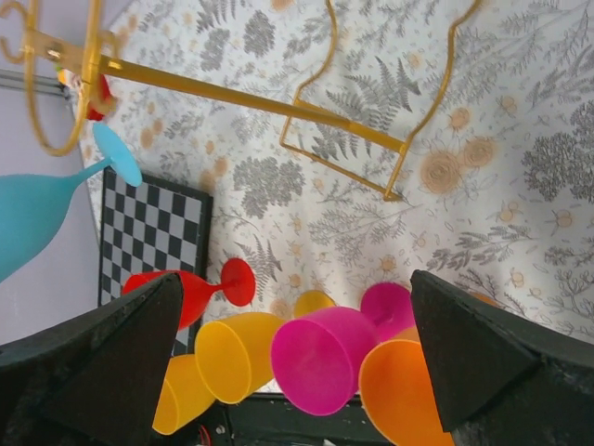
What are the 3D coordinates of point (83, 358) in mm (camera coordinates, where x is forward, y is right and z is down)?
(80, -43, 27)

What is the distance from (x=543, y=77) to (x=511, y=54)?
0.120 feet

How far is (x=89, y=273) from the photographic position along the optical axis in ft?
3.070

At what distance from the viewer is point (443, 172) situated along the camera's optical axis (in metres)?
0.418

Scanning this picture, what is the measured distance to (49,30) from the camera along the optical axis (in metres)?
0.774

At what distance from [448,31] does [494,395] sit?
16.07 inches

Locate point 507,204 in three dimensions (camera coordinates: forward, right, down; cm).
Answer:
(38.4, 20.3, -1.7)

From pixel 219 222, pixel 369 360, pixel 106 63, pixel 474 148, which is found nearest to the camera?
pixel 106 63

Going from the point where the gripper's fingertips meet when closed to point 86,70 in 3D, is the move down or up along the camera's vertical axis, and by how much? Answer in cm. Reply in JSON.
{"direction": "up", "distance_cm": 9.0}

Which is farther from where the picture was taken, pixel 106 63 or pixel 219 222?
pixel 219 222

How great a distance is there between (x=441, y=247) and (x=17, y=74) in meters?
0.971

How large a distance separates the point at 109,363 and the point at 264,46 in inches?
21.01

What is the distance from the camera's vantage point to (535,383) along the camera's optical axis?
6.9 centimetres

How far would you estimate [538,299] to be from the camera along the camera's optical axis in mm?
374

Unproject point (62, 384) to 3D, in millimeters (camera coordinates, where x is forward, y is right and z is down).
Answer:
(73, -43, 30)

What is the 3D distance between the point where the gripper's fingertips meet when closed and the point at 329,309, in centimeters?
22.5

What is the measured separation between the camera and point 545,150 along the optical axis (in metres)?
0.361

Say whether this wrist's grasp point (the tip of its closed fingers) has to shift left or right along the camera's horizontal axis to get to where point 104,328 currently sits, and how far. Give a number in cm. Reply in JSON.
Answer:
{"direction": "left", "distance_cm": 4.3}

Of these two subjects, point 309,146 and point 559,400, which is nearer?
point 559,400

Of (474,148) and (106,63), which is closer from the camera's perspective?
(106,63)

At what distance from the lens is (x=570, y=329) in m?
0.360

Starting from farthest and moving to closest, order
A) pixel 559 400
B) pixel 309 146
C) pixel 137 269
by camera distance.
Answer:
pixel 137 269 > pixel 309 146 > pixel 559 400

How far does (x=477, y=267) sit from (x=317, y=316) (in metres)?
0.181

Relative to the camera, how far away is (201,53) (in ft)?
2.054

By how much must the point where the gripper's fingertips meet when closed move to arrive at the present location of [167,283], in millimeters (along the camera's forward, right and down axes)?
(-20, -41, 0)

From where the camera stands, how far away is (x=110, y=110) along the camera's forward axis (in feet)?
2.579

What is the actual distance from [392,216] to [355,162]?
0.078m
